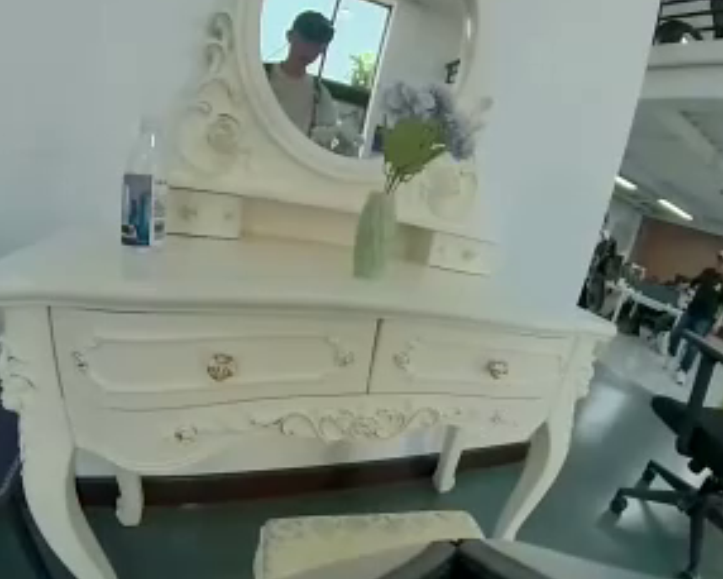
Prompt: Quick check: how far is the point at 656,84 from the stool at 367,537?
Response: 370.0 cm.

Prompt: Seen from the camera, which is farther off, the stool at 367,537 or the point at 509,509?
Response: The point at 509,509.

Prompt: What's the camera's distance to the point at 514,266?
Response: 103.4 cm.

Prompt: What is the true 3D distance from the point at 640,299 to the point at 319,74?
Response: 484.6 cm.

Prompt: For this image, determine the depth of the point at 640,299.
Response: 400.1 cm.

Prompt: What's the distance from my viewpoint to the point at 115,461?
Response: 43.6 cm.

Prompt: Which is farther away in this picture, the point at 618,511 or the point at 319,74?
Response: The point at 618,511.

